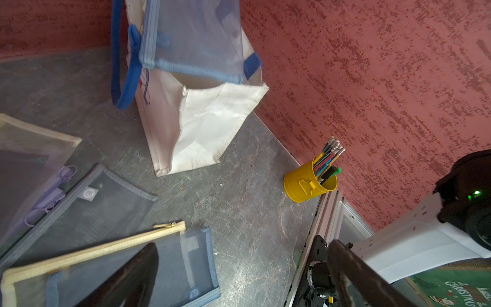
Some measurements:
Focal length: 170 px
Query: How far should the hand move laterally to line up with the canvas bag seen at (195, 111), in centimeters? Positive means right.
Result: -6.8
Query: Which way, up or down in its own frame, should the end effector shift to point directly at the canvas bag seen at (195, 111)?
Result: up
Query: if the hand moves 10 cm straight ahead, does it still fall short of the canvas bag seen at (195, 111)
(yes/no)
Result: yes
